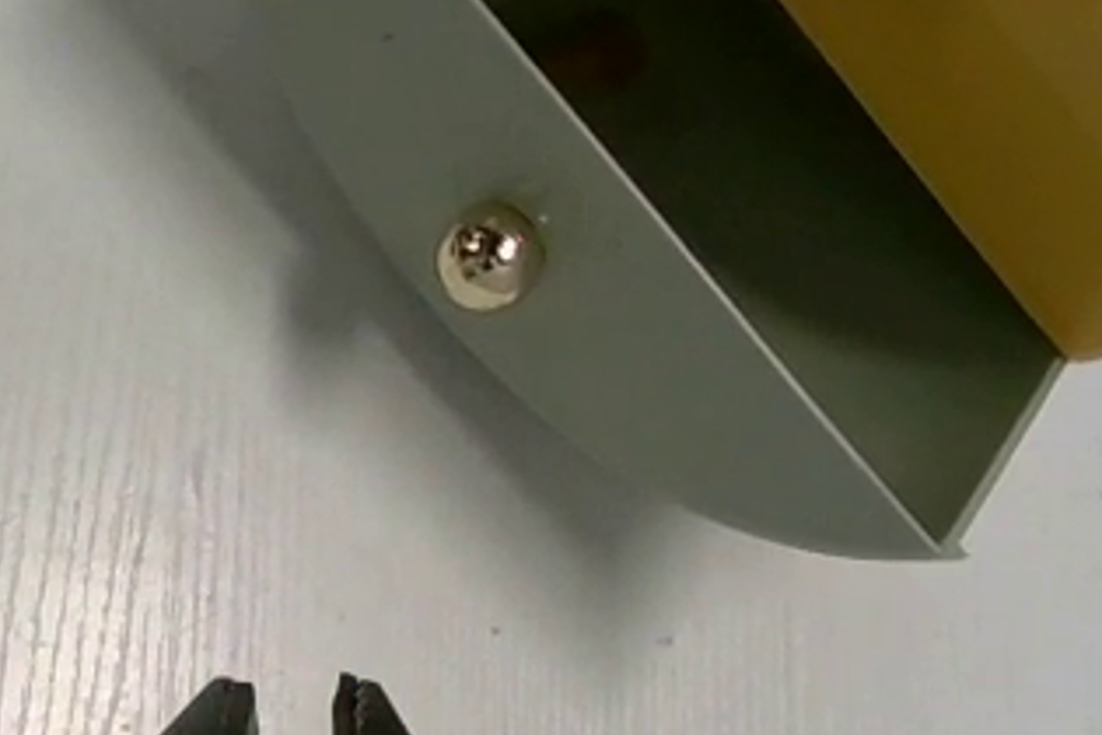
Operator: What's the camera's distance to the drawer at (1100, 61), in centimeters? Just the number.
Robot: 26.2
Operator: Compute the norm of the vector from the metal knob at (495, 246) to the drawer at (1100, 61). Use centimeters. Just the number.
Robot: 12.1
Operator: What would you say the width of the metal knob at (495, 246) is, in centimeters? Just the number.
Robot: 2.1
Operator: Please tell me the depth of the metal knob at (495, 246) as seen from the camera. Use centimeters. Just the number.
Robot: 28.4
